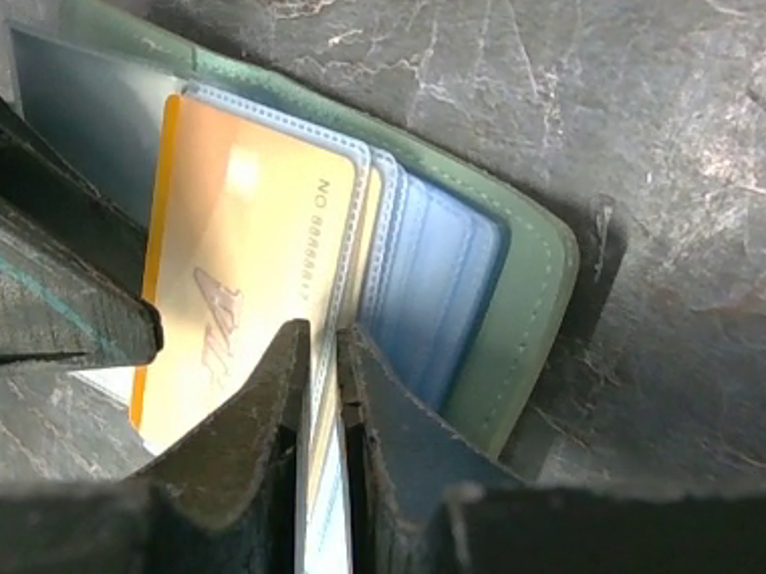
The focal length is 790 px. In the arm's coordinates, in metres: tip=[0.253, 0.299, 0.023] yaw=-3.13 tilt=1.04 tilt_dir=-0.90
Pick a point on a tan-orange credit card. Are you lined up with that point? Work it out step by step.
Tan-orange credit card: pixel (252, 200)
Going straight down, the gripper lands at: (372, 329)
Gap right in the picture: about -0.018 m
Gap up in the picture: about 0.025 m
Picture right, in the arm's axes = (cos(yaw), sin(yaw)) = (cos(-3.13), sin(-3.13)) = (-1.000, -0.012)
Picture up, in the arm's axes = (-sin(yaw), cos(yaw)) = (0.012, -1.000)
Move = gap right * picture right + gap up * picture up = -0.018 * (-1.000, -0.012) + 0.025 * (0.012, -1.000) = (0.018, -0.025) m
New position = tip + move = (0.253, 0.299) + (0.018, -0.025) = (0.271, 0.274) m
Length of the move = sqrt(0.018^2 + (-0.025)^2) = 0.031 m
Lined up (within 0.02 m)? 0.031 >= 0.02, so no
